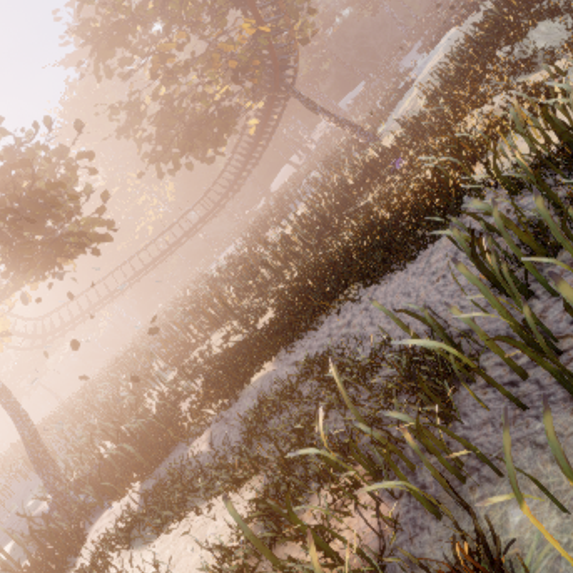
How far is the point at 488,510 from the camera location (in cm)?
413

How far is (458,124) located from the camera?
49.0ft

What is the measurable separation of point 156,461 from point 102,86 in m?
55.4

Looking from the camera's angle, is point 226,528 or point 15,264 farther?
point 15,264

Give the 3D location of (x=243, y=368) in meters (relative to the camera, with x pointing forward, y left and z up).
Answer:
(12.45, 1.04, -1.82)

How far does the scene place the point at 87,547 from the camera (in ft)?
38.6

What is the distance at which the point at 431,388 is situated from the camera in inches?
218

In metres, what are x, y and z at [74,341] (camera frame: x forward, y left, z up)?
(13.91, 5.62, -1.40)

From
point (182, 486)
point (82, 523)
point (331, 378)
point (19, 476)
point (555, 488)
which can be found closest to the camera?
point (555, 488)

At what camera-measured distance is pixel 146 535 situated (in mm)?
9685

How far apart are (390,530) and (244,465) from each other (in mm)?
4212

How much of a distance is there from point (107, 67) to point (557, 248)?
1106 inches

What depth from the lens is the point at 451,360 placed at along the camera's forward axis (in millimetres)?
4918

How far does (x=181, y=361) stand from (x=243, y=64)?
50.4ft

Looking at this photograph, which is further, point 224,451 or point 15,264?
point 15,264

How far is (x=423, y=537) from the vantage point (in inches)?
175

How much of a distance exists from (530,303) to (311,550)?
11.4 ft

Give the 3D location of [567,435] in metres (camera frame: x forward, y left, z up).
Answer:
(4.06, -1.97, -1.02)

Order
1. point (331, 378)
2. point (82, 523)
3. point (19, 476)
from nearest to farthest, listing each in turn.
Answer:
point (331, 378) < point (82, 523) < point (19, 476)

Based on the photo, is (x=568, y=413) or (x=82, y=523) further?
(x=82, y=523)

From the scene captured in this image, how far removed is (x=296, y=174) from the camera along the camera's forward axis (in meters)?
57.5

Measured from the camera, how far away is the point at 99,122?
60933mm

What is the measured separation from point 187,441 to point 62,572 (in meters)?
3.52
